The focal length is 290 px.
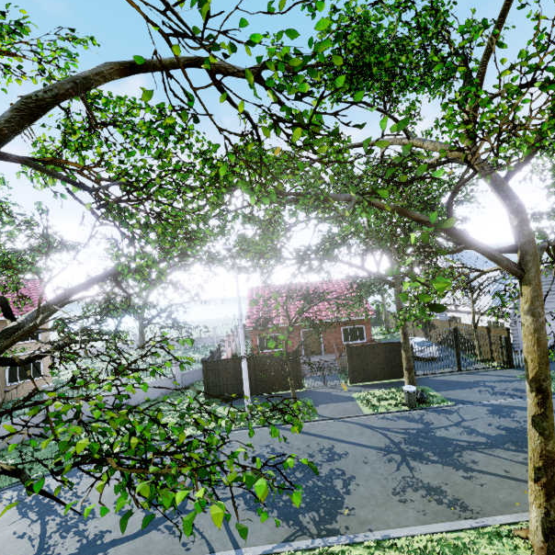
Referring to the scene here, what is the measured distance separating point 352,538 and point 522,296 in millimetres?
7401

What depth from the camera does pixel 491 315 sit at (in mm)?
22662

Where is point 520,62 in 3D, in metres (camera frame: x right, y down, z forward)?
(3.22, -2.83, 3.88)

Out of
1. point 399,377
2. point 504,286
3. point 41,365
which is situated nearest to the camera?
point 399,377

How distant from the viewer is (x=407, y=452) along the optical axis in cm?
1082

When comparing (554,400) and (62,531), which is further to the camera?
(554,400)

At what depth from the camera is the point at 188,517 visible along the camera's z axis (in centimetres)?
180

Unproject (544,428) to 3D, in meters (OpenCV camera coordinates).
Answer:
(5.91, 3.35, 6.35)

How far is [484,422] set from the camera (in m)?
12.5

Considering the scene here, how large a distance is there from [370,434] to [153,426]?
10.9 metres

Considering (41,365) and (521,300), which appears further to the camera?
(41,365)

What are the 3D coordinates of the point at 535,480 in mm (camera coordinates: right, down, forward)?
(5760, 4536, 6394)

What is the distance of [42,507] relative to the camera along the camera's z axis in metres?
9.82

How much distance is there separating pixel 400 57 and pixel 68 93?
6.95m

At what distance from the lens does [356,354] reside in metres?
18.6

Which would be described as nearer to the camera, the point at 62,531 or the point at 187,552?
the point at 187,552

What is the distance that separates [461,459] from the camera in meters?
10.1

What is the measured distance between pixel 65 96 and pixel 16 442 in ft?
59.7

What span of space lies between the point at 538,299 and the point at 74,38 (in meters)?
11.5

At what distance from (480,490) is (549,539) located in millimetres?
2563

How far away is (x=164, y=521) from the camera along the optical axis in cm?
862

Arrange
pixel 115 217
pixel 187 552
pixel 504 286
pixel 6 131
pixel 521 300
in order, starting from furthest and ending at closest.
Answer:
pixel 504 286, pixel 187 552, pixel 521 300, pixel 115 217, pixel 6 131

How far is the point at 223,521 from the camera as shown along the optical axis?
8381 millimetres
